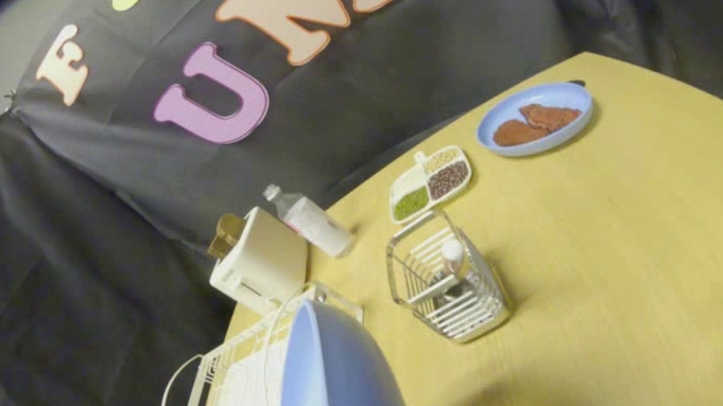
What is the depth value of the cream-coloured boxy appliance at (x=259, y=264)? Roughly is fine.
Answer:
61 cm
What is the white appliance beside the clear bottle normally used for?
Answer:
Toasting bread
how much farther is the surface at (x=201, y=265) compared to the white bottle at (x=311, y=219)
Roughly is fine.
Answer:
45 cm
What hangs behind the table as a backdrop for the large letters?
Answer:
Black fabric or sheeting
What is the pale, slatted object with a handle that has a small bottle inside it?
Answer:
A basket
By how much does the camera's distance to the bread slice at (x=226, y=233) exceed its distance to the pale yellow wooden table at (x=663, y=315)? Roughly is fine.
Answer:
49 cm
